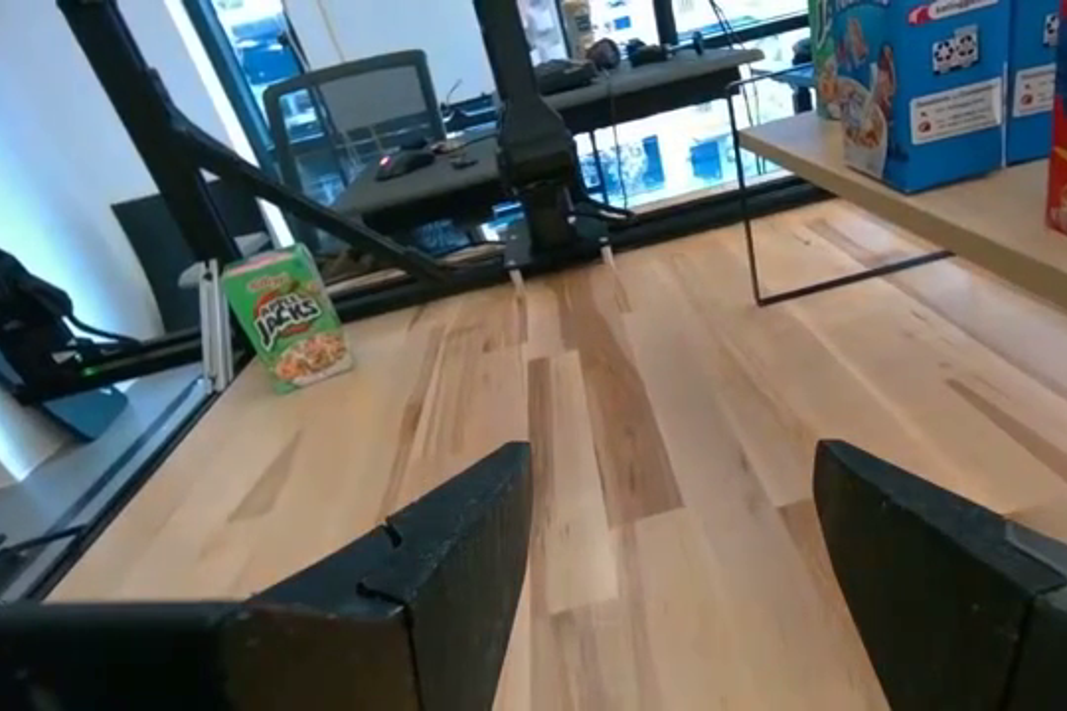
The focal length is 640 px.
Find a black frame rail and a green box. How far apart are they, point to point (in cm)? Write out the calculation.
Black frame rail: at (913, 259), depth ~ 56.3 cm
Green box: at (273, 285), depth ~ 56.7 cm
Gap across the image ~ 56.8 cm
Depth gap = 56.7 - 56.3 = 0.4 cm
Distance = sqrt(gap across the image**2 + depth gap**2) = sqrt(56.8**2 + 0.4**2) = 56.8 cm
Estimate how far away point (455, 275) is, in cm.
74.7
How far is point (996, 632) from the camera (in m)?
0.061
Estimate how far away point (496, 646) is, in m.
0.086
